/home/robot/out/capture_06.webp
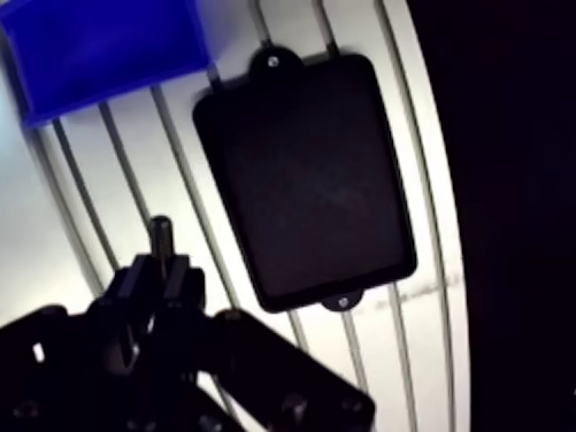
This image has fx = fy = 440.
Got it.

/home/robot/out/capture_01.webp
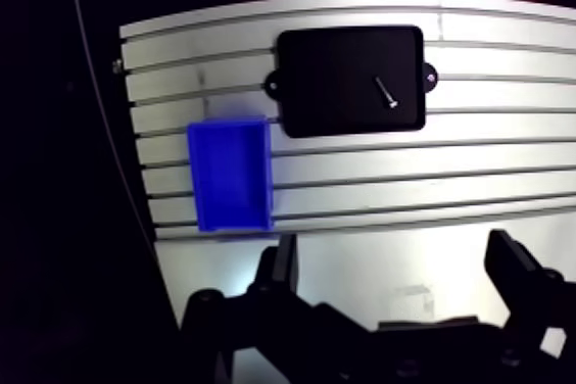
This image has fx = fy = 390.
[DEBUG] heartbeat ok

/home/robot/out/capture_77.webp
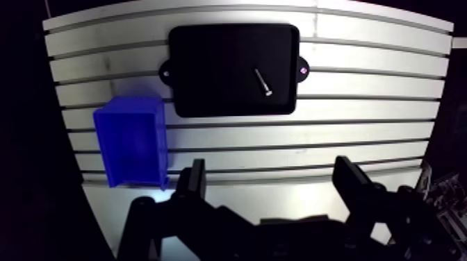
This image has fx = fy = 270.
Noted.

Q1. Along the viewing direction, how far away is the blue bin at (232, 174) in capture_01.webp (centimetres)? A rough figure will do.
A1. 57

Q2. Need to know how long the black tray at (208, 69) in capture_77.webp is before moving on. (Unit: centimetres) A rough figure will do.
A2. 24

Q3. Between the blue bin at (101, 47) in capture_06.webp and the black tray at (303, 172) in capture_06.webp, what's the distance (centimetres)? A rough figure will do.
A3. 20

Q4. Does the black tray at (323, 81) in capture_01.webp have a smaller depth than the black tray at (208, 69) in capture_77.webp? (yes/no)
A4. no

